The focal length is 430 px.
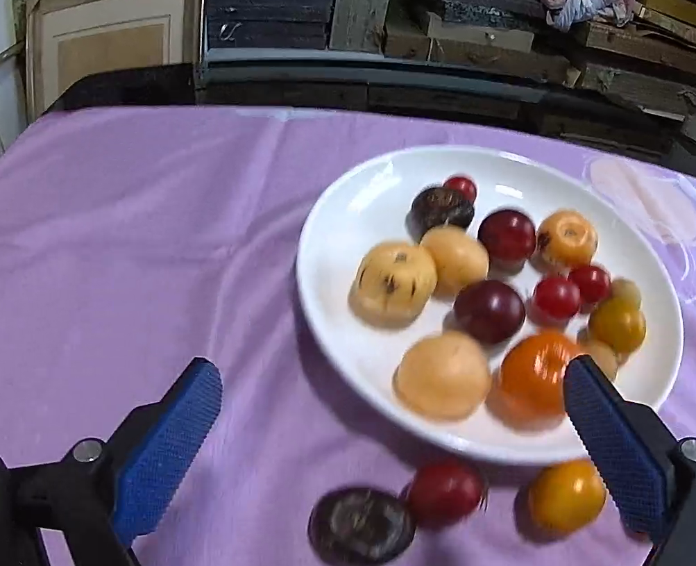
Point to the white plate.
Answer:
(343, 344)

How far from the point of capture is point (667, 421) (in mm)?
212

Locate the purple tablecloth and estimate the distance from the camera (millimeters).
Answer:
[114, 267], 278 millimeters

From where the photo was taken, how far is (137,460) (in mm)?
73

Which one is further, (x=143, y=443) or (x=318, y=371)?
(x=318, y=371)

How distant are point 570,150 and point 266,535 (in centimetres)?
48.3

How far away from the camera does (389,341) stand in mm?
246

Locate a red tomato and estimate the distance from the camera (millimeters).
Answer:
(445,491), 171 millimeters

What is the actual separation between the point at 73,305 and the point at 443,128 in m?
0.394

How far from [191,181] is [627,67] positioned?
4.747 feet

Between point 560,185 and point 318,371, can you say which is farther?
point 560,185

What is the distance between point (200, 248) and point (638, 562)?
1.137 ft

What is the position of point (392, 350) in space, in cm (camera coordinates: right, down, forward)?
(2.5, 3.9, 24.2)

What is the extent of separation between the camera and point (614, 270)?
28.1cm

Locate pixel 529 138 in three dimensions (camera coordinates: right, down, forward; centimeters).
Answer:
(21.0, -16.6, 44.3)

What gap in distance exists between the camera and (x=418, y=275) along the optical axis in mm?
231

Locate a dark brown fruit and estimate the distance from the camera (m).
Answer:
[362,528], 0.164 m

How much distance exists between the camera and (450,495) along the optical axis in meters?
0.170

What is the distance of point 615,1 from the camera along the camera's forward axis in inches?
36.30

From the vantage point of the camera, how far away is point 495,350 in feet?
0.793

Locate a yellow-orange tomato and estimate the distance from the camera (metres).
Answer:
(567,496), 0.159 metres

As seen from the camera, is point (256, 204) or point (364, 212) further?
point (256, 204)
